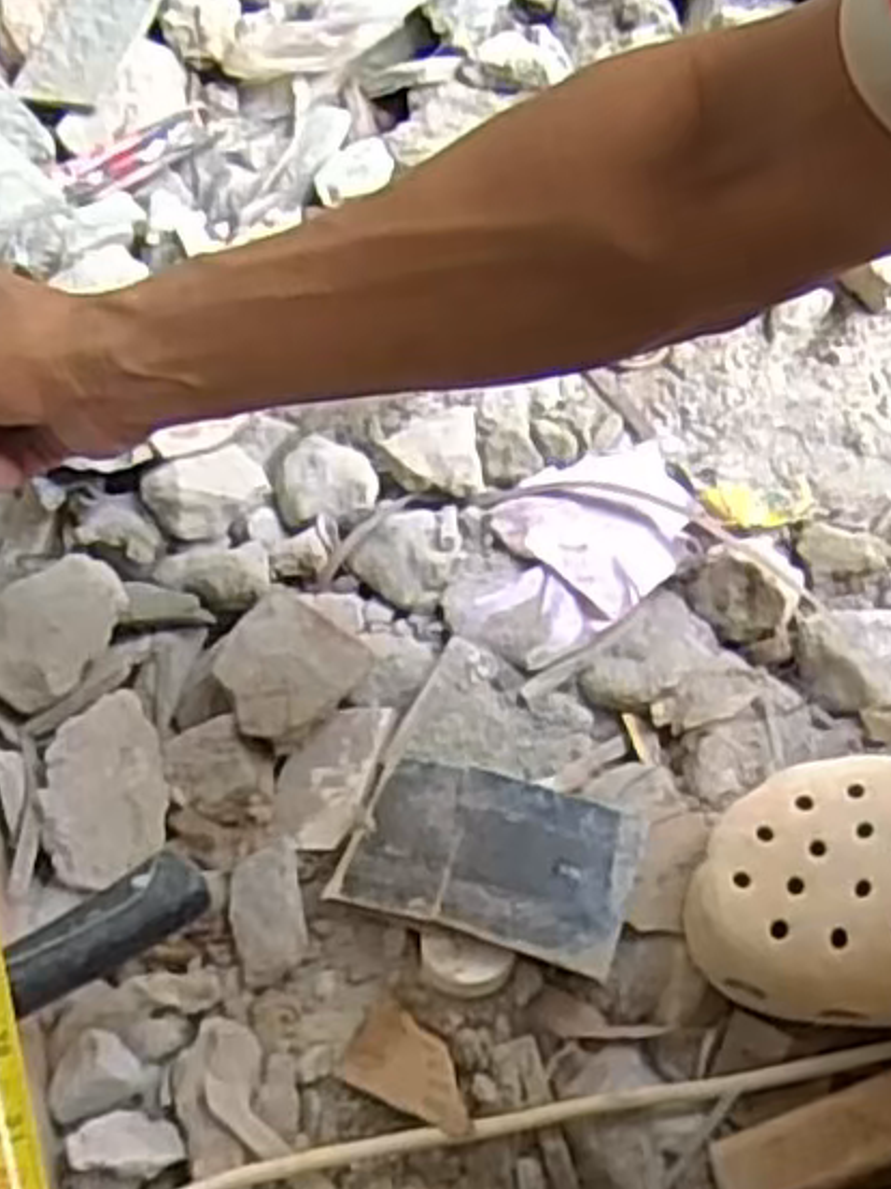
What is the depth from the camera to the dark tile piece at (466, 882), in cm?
57.1
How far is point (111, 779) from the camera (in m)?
0.58
